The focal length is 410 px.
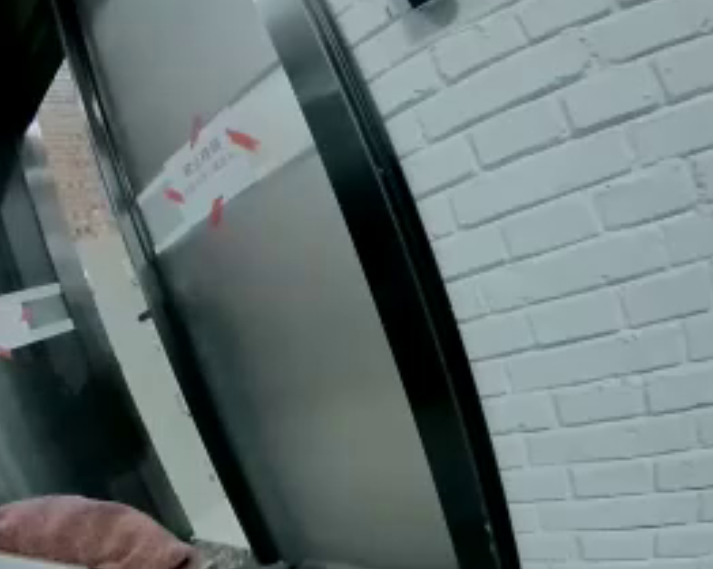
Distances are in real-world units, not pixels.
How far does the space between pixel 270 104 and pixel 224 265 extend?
42.5 cm

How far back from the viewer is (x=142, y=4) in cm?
106.5

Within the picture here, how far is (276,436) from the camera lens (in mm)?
1085

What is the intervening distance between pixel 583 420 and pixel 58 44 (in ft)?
7.846

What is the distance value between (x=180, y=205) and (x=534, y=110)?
0.945 metres

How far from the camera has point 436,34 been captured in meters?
0.549

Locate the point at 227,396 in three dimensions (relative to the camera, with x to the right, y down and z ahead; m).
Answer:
(-0.389, 0.331, 1.162)

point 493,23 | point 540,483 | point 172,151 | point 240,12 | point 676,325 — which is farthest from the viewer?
point 172,151

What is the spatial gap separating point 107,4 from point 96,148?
1.725ft

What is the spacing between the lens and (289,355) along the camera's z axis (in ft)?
3.297

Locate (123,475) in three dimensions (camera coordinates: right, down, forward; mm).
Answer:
(-1086, 868, 1589)

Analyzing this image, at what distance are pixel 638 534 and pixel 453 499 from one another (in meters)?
0.301

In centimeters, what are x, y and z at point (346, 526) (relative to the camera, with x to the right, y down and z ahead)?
(-1.4, 66.3, 100.6)

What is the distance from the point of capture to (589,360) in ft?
1.707

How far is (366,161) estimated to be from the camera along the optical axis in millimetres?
587

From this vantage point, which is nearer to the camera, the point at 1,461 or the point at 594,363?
the point at 594,363

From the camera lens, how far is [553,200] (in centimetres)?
51.7

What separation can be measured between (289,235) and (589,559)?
2.849 feet

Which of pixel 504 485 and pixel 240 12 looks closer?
pixel 504 485

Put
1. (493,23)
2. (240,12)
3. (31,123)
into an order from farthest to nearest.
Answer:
(31,123) > (240,12) > (493,23)

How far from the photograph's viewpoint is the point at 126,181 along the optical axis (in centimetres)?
121.3

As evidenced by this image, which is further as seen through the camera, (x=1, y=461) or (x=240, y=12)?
(x=1, y=461)

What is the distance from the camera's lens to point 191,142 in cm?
105.5
